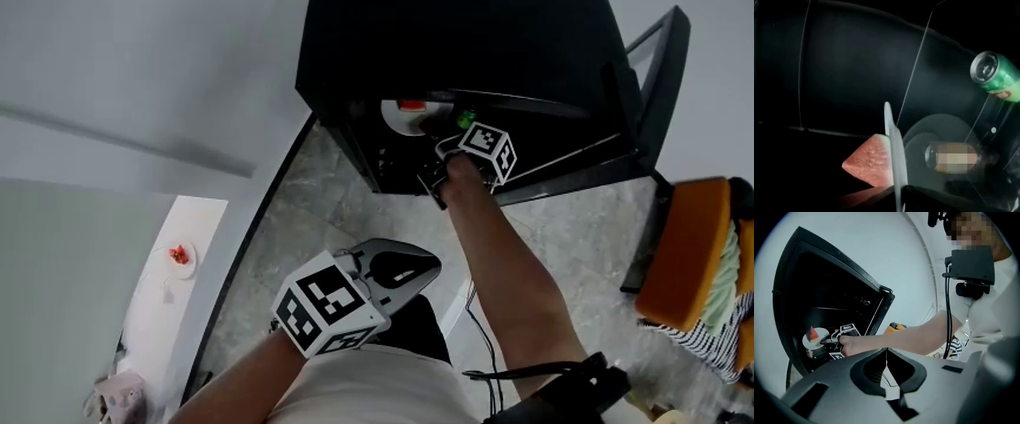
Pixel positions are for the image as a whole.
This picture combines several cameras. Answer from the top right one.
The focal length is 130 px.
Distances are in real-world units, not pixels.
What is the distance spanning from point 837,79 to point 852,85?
0.109 feet

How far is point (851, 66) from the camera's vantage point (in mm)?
260

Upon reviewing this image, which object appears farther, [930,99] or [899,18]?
[930,99]

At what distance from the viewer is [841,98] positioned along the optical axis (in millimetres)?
282

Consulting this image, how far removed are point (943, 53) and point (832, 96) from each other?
26.2 cm

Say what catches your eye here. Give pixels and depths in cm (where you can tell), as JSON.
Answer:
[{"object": "green can", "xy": [1001, 78], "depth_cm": 14.6}, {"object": "plate", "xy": [893, 155]}, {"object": "watermelon wedge", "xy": [868, 159]}]

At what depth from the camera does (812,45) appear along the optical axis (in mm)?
235

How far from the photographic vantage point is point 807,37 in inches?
8.99

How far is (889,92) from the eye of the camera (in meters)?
0.29

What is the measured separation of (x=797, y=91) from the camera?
0.26 metres

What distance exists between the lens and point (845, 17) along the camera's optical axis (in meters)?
0.22

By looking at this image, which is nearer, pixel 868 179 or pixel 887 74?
pixel 868 179

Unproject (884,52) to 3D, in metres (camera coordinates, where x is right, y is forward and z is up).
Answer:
(-0.007, 0.256, 0.109)

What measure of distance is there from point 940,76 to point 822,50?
0.26 metres

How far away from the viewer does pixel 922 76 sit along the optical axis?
283 mm

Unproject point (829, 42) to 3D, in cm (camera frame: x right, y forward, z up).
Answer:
(-11.3, 23.7, 12.5)

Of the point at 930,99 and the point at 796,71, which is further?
the point at 930,99

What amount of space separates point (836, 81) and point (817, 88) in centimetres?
4.4
